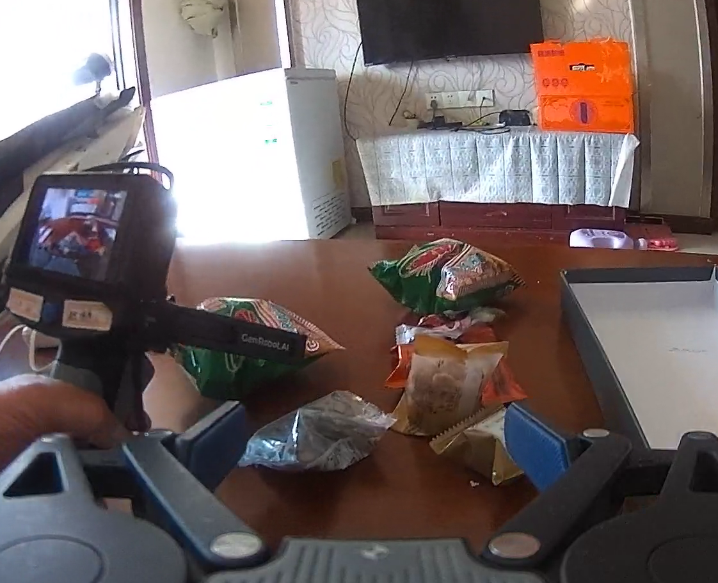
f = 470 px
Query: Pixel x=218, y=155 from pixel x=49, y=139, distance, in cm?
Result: Somewhere around 120.5 cm.
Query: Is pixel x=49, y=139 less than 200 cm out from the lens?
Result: yes
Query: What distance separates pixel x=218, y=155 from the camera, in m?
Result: Estimated at 2.148 m.
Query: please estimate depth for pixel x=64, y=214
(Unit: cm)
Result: Around 19.2 cm.
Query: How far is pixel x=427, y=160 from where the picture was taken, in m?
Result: Its depth is about 2.020 m.
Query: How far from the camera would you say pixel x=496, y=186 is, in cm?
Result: About 194.3 cm from the camera.
